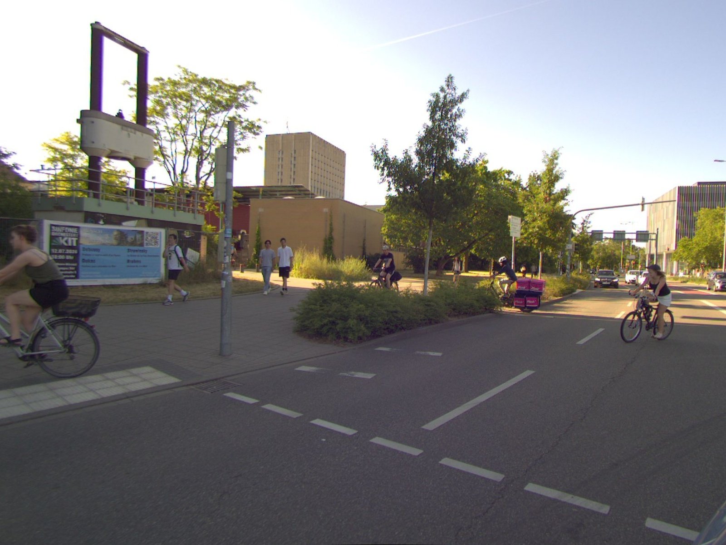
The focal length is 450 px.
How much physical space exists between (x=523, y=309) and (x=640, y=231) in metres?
65.9

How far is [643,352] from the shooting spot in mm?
7727

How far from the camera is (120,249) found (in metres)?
14.2

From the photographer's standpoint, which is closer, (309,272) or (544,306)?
(544,306)

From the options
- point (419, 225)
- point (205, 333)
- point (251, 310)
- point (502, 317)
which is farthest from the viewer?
point (419, 225)

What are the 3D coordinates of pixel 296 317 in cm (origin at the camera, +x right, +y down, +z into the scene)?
(-138, 90, 949)

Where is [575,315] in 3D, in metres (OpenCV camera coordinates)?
(6.62, 1.28, 13.71)

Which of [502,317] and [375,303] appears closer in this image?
[375,303]

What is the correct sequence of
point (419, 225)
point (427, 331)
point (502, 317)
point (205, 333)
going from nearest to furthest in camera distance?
point (205, 333)
point (427, 331)
point (502, 317)
point (419, 225)

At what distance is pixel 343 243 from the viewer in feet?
122

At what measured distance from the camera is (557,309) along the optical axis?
50.7 ft

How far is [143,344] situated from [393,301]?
4.38 meters

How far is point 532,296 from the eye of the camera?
48.3 ft

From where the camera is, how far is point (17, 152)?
26.2 meters

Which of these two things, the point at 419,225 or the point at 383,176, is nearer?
the point at 383,176

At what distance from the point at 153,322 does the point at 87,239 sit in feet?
19.5

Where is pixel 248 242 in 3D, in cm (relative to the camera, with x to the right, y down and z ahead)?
(-973, -248, 3915)

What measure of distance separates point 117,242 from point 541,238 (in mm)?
17587

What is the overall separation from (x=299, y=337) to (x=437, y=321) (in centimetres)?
377

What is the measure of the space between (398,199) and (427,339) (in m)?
4.55

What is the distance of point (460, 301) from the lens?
12.1 metres

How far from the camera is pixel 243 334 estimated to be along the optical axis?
849 cm

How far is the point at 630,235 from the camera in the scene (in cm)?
6879
